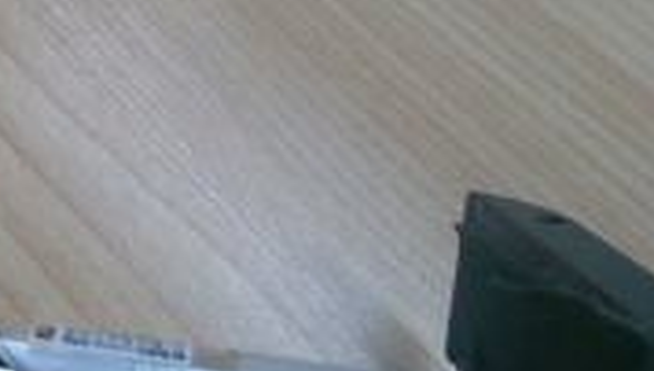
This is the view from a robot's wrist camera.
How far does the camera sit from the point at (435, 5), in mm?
158mm

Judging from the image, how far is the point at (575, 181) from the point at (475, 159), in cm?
1.6cm

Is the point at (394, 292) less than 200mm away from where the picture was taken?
Yes

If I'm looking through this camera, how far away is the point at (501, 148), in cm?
14.6cm

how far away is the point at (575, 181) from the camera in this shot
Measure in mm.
145mm

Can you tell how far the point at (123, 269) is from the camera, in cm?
12.9cm

